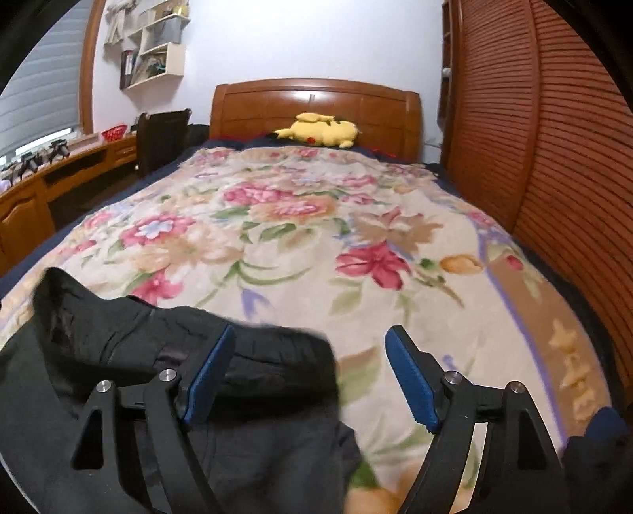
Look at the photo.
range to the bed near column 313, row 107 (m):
1.37
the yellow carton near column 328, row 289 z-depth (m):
not in view
